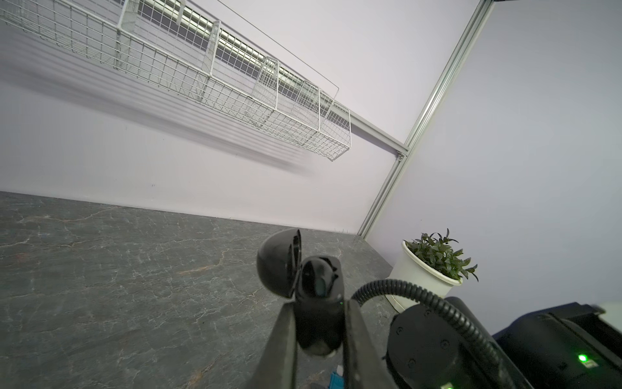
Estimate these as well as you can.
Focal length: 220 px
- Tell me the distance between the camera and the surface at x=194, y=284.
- ~37.5 cm
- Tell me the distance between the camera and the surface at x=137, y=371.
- ~24.5 cm
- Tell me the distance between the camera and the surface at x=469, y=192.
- ~72.9 cm
